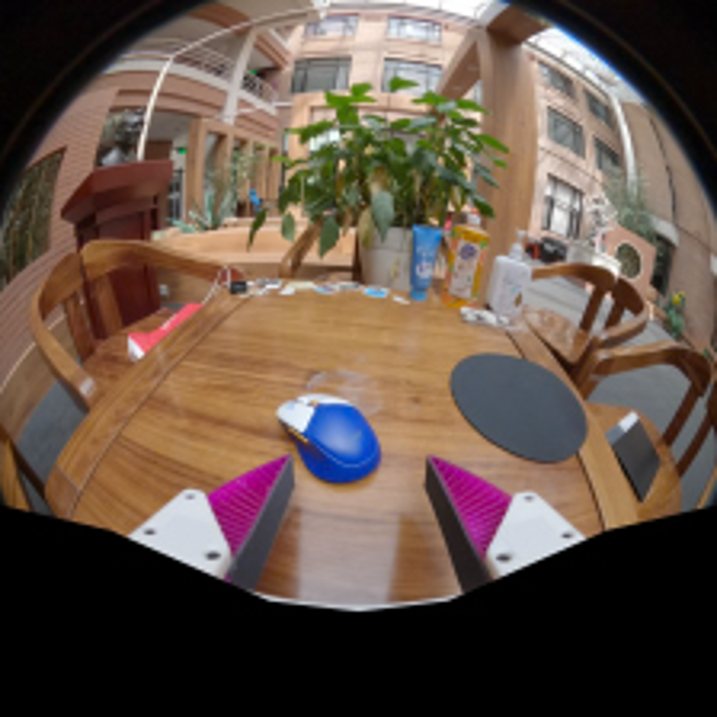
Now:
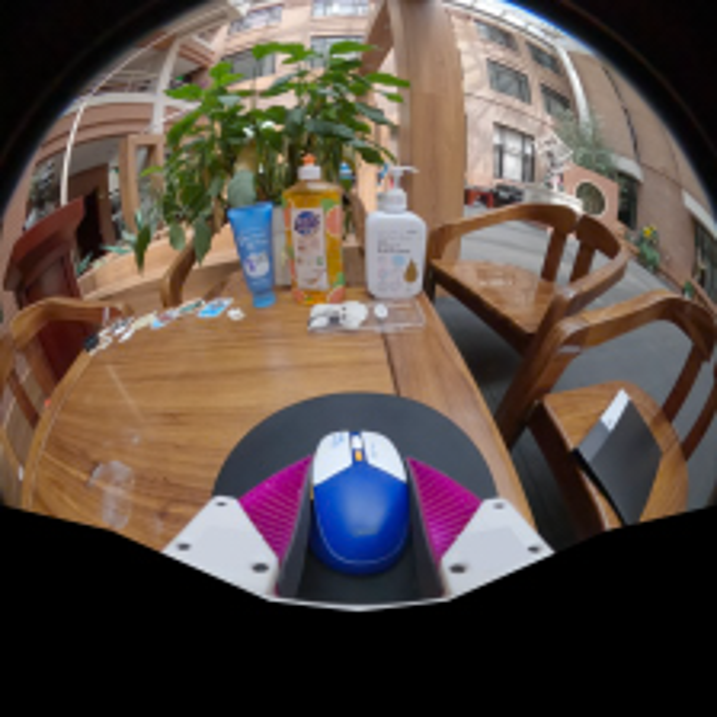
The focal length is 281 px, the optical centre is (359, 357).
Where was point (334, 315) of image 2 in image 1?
[478, 315]
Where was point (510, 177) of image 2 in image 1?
[557, 231]
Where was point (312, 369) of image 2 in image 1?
[476, 341]
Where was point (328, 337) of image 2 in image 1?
[475, 326]
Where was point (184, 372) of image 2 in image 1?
[381, 326]
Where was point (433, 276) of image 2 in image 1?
hidden
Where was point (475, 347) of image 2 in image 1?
hidden
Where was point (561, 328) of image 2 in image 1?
[596, 355]
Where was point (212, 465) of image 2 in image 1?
[441, 377]
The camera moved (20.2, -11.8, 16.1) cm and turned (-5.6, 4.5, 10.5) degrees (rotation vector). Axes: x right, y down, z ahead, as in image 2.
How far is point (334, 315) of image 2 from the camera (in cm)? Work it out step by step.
Match in image 1: (478, 315)
Lens distortion: too large to triangulate
Estimated depth ≈ 35.8 cm
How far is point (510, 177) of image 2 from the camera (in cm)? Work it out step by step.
Match in image 1: (557, 231)
Lens distortion: too large to triangulate
Estimated depth ≈ 490.5 cm
